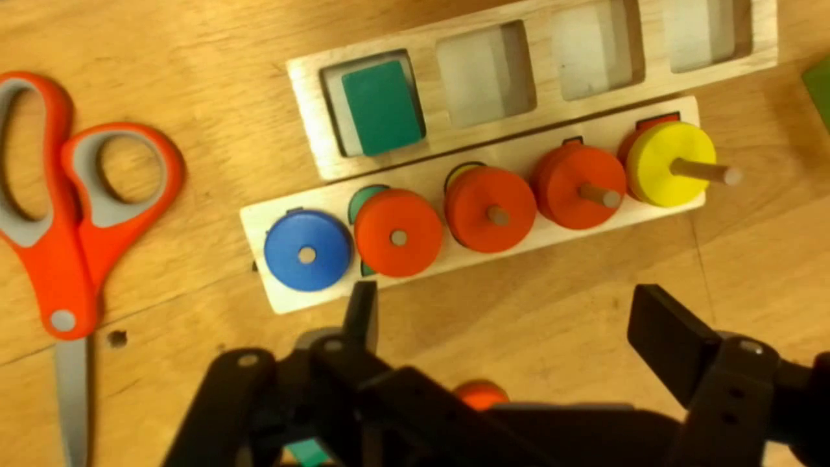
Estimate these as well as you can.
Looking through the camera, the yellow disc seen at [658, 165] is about twenty centimetres away.
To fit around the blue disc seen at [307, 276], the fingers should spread four centimetres.
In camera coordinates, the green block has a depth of eighteen centimetres.
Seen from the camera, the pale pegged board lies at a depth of twenty-two centimetres.
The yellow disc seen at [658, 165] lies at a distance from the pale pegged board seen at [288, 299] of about eighteen centimetres.
